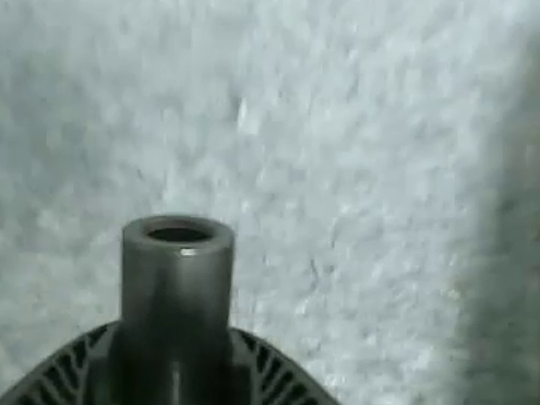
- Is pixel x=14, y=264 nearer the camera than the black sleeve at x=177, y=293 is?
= no
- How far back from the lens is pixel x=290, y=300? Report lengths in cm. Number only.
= 22.8
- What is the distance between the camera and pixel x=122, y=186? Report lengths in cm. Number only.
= 23.5
